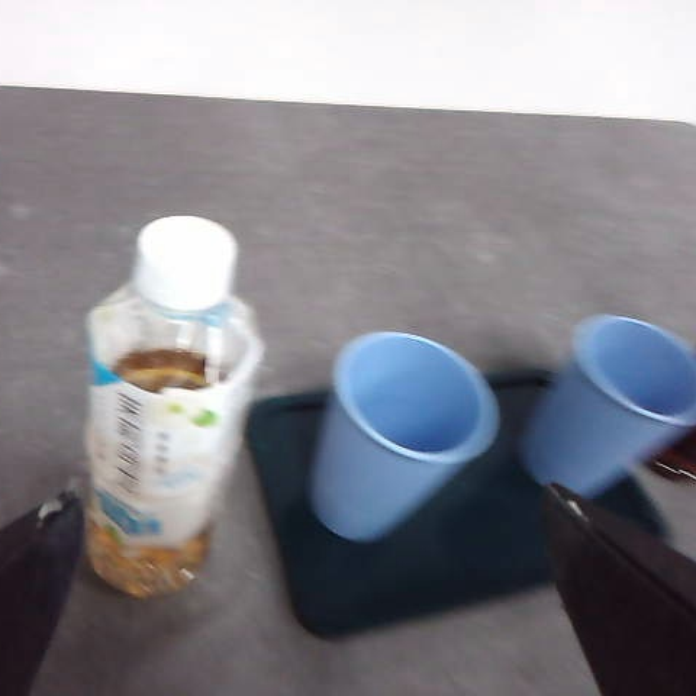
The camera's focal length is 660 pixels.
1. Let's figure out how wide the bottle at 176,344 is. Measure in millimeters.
I'd estimate 58 mm.
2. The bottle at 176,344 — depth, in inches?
9.2 in, roughly.
